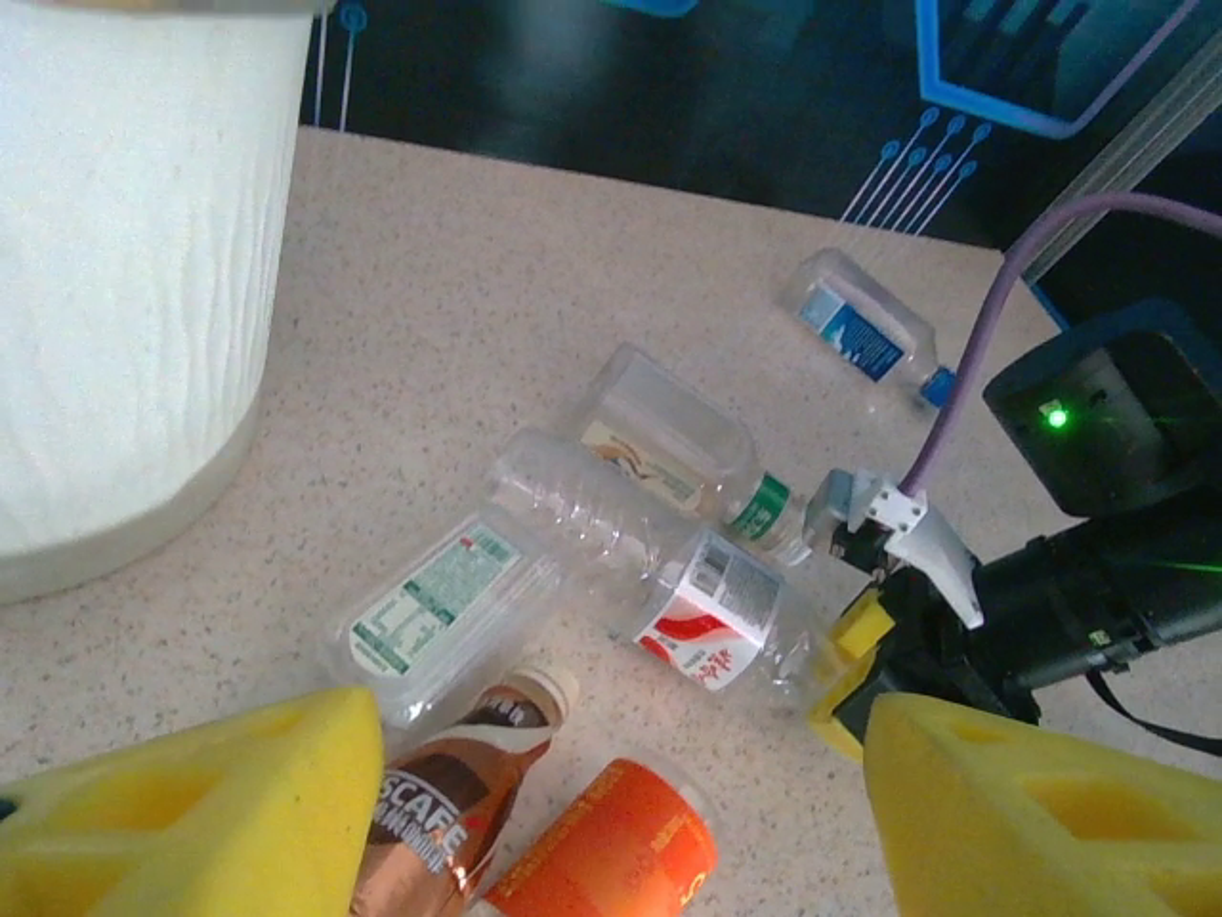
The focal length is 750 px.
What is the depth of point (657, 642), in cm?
36.9
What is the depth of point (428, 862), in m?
0.250
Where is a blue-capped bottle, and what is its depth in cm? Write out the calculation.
Pixel: (833, 297)
Edge pixels: (849, 361), (900, 300)
Apparent size = √((900 - 849)² + (361 - 300)²) = 80 px
True size ≈ 6.3 cm
Distance from the camera = focal length · true size / apparent size = 750 · 6.3 / 80 = 59.1 cm
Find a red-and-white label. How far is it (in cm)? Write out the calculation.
Pixel: (711, 629)
Edge pixels: (681, 669), (753, 559)
Apparent size = √((753 - 681)² + (669 - 559)²) = 131 px
True size ≈ 6.6 cm
Distance from the camera = focal length · true size / apparent size = 750 · 6.6 / 131 = 37.8 cm
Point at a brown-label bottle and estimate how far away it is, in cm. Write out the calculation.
Pixel: (447, 793)
Edge pixels: (396, 762), (506, 819)
Apparent size = √((506 - 396)² + (819 - 762)²) = 124 px
True size ≈ 4.7 cm
Distance from the camera = focal length · true size / apparent size = 750 · 4.7 / 124 = 28.4 cm
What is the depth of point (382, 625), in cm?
29.2
